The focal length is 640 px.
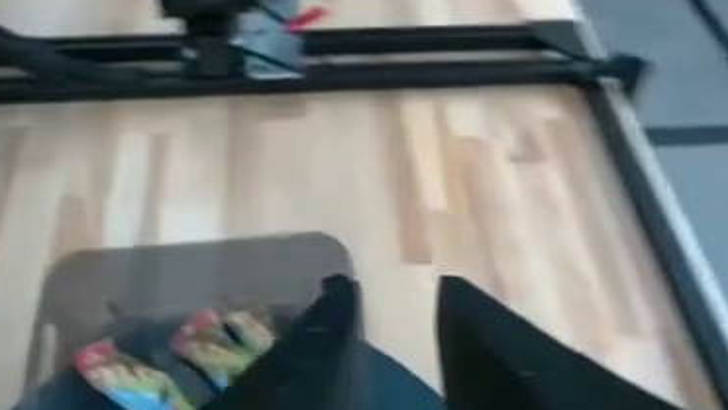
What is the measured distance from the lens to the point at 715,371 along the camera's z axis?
46.9 cm

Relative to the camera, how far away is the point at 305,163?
0.57m

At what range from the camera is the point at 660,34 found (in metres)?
2.09

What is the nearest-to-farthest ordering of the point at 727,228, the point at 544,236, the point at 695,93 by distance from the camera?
1. the point at 544,236
2. the point at 727,228
3. the point at 695,93

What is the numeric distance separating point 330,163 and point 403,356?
0.626 ft

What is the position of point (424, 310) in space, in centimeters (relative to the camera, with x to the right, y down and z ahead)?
(4.6, 8.1, 49.4)

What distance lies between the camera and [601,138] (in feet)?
2.02

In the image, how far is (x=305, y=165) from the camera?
575mm

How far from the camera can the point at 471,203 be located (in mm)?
559

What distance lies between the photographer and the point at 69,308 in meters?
0.42

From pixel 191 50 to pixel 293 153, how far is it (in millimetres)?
140

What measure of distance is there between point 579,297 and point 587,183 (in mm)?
121

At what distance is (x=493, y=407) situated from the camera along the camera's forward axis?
0.08 meters

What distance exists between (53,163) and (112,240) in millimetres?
104

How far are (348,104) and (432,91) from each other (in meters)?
0.09

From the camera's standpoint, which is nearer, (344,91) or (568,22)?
(344,91)

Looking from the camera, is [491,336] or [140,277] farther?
[140,277]

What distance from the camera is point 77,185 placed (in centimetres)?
54.5

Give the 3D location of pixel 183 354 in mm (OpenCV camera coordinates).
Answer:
(-124, 102, 437)

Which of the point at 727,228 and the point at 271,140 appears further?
the point at 727,228

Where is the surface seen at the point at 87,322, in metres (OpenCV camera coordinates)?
(-0.191, 0.081, 0.436)

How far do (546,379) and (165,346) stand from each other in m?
0.42

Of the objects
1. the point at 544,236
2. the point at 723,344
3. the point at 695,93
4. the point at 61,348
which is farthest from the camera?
the point at 695,93
